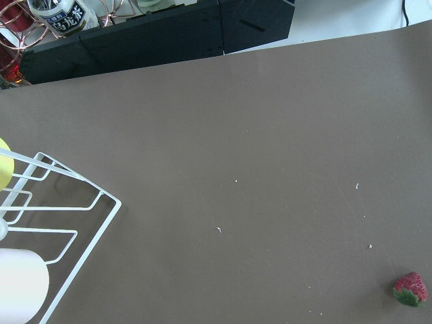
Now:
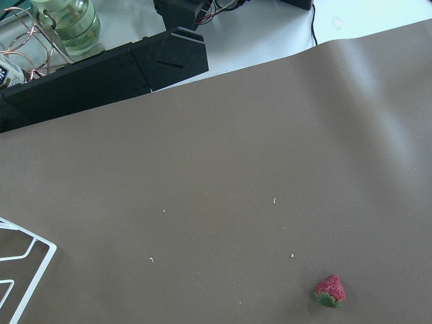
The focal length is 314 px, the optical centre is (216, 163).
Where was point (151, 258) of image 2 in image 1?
[218, 228]
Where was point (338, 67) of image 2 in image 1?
out of view
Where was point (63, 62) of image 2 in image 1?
[130, 13]
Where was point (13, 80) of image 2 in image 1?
[88, 24]
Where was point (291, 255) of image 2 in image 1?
[370, 246]
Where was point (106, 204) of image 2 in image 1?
[176, 167]
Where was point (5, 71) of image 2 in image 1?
[82, 12]
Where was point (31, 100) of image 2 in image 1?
[106, 47]
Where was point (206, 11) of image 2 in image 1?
out of view
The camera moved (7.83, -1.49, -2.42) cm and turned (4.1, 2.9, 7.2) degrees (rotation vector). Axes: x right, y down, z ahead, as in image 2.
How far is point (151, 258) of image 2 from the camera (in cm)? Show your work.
Match in image 1: (218, 228)
Lens distortion: small
Without the rotation = (218, 228) rotated by (-4.1, -2.9, -7.2) degrees = (212, 252)
Parallax in x = 212 - 151 = 61 px
Pixels from centre = 212 - 216 = -4 px
Depth = (focal length * move right - pixels from centre * move ahead) / parallax = (314 * 7.83 - (-4) * (-2.42)) / 61 = (2458.62 - 9.68) / 61 = 2448.94 / 61 = 40.1 cm
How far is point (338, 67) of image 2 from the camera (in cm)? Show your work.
Match in image 1: out of view, so can't triangulate
Depth by eye: about 45.3 cm
